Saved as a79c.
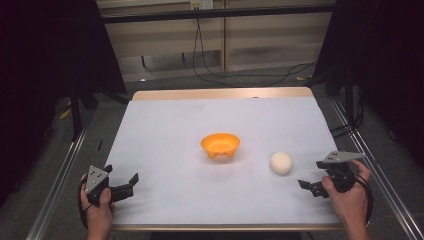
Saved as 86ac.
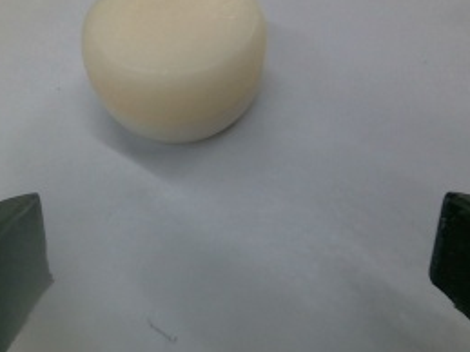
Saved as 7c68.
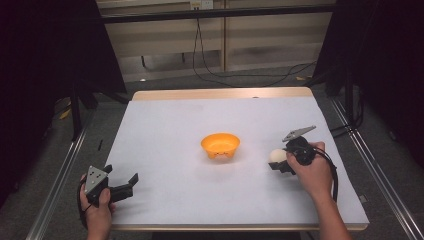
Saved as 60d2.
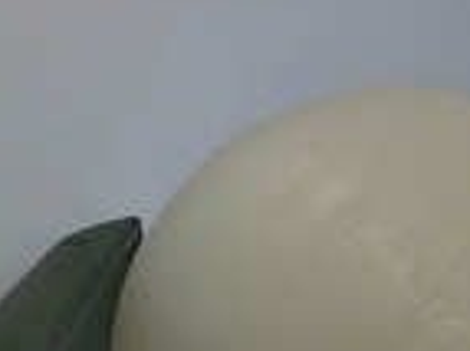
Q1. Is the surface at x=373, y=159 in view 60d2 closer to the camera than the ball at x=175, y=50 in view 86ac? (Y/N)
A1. Y

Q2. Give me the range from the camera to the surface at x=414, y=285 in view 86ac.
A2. 12.4 cm

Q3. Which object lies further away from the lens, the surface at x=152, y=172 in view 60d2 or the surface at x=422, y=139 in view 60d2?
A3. the surface at x=152, y=172 in view 60d2

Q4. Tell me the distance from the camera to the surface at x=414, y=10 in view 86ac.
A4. 18.2 cm

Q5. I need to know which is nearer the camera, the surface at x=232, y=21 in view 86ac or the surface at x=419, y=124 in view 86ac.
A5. the surface at x=232, y=21 in view 86ac

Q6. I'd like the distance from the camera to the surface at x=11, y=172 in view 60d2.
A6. 15.4 cm

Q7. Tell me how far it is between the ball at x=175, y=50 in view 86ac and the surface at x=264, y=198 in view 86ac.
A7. 5.8 cm

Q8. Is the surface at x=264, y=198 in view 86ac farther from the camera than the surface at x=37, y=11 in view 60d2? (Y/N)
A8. N

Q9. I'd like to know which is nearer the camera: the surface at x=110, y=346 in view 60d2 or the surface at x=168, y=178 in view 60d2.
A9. the surface at x=110, y=346 in view 60d2

